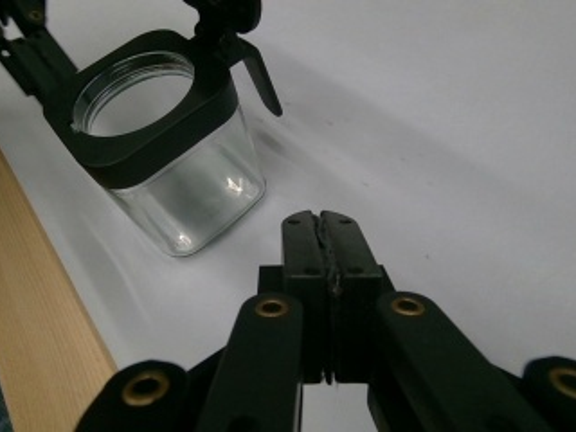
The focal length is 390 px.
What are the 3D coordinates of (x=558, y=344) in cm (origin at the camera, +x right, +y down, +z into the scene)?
(11.5, 5.4, 16.5)

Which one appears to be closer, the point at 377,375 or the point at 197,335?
the point at 377,375

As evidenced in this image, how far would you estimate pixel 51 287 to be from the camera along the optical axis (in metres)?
0.23

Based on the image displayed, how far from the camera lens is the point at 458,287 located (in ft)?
0.61

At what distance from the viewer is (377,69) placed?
273 mm

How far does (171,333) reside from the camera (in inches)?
7.67

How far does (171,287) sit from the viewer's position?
0.21 meters

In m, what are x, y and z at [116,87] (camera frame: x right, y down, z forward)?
(-0.083, -0.063, 0.188)

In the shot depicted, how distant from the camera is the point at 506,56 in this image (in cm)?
25.9

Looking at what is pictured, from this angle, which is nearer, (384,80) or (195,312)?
(195,312)

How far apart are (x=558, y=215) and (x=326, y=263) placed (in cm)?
16.9

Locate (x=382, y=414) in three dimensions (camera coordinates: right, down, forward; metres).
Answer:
(0.017, 0.035, 0.068)

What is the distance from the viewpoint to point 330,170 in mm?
233

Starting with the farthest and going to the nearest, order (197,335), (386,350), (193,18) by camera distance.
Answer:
(193,18), (197,335), (386,350)

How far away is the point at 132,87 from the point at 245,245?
0.10 metres

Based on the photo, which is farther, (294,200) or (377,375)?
(294,200)

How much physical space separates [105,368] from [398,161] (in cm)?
19.7

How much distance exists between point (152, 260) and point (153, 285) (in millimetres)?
16

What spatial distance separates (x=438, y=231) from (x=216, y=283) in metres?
0.12

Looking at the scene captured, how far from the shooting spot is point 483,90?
0.810 feet

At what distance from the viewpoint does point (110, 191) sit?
0.537 ft

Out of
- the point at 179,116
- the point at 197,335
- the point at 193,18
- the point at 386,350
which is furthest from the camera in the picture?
the point at 193,18

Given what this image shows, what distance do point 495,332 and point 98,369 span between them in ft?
0.64
